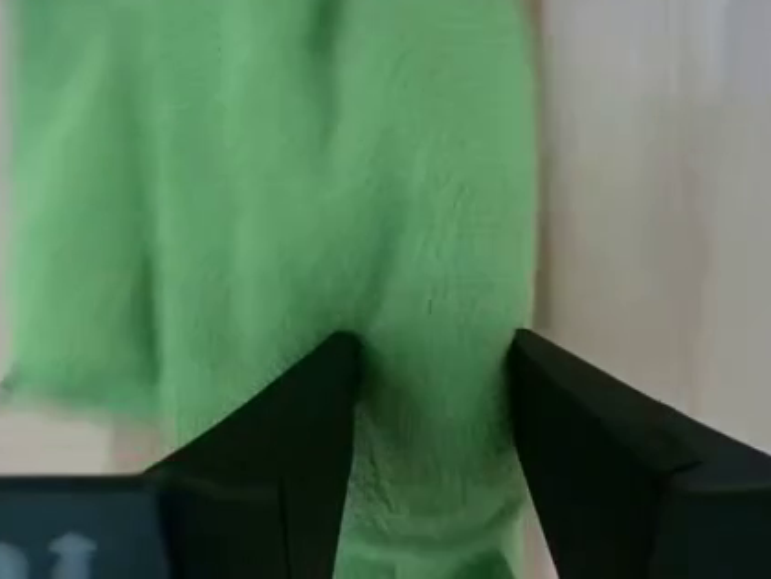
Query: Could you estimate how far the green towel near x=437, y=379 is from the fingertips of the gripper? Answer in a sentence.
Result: Measured at the fingertips, my distance to the green towel near x=437, y=379 is 0.9 centimeters.
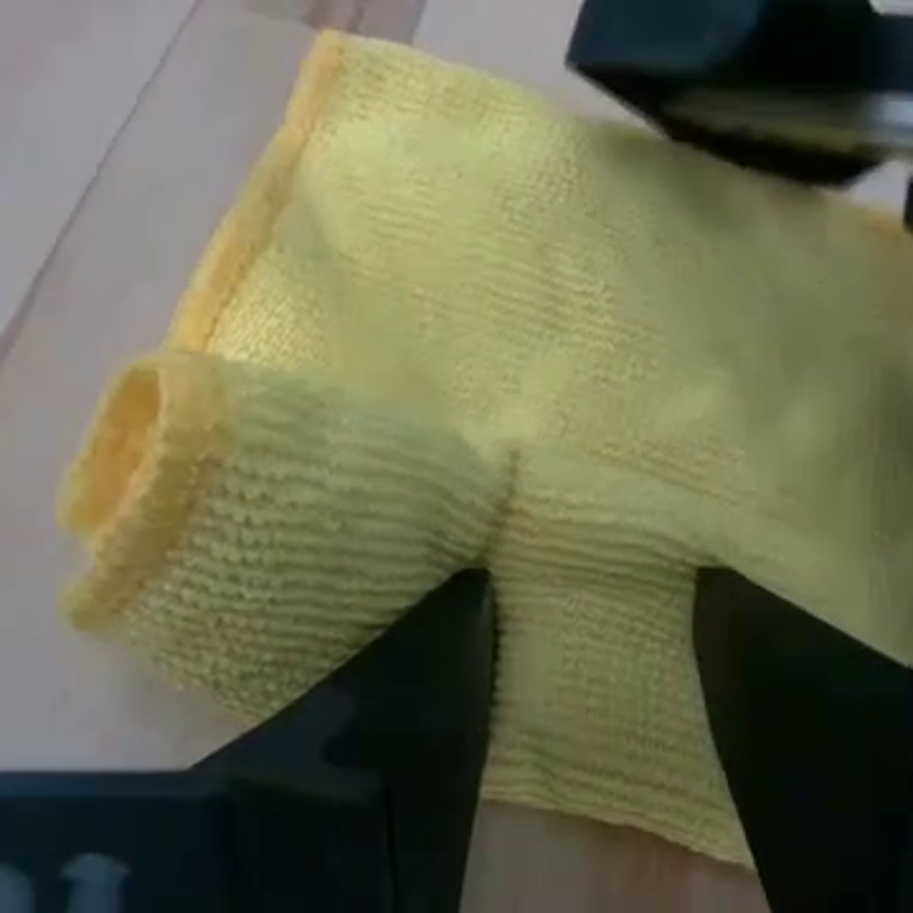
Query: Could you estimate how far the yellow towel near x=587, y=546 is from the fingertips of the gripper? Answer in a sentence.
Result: Measured at the fingertips, my distance to the yellow towel near x=587, y=546 is 1.0 centimeters.
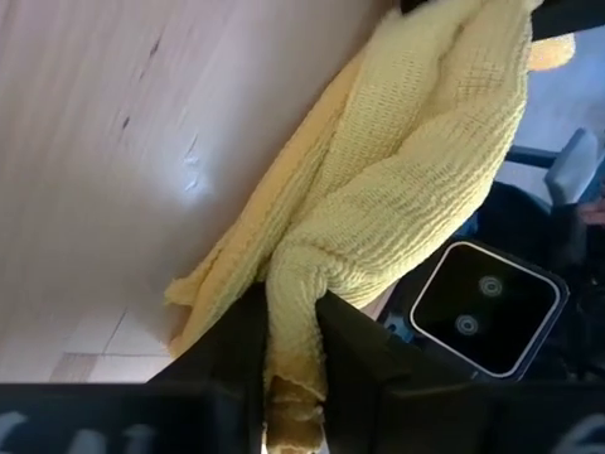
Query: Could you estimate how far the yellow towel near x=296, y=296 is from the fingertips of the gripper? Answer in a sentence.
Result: Measured at the fingertips, my distance to the yellow towel near x=296, y=296 is 1.7 centimeters.
